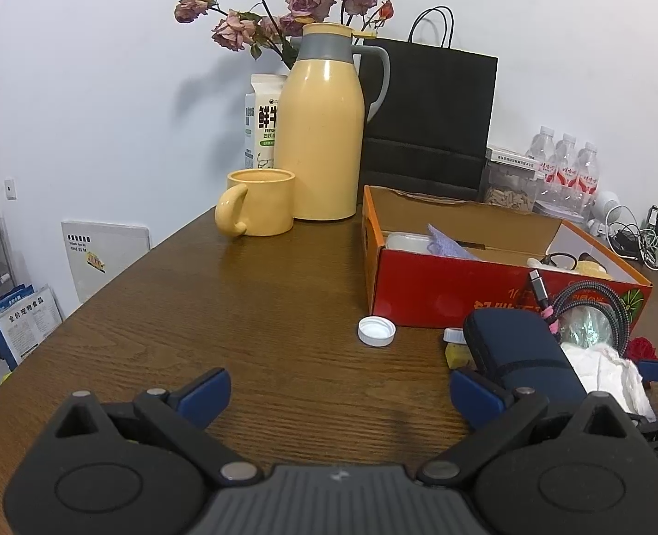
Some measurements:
- Which of these is closer to the viewer: pixel <147, 117> or the dark wood-grain table at <233, 310>?
- The dark wood-grain table at <233, 310>.
- Depth check: is pixel <445, 221> in front of pixel <557, 181> from the camera's point of view? Write 1 for yes and 0 for no.
- 1
- Which of pixel <212, 129> or pixel <53, 372> is the shorter distance from the camera?
- Pixel <53, 372>.
- How far away does pixel <344, 427> sit from the point where this was shot?
- 0.194 m.
- the depth at pixel <60, 249>?
- 0.992 m.
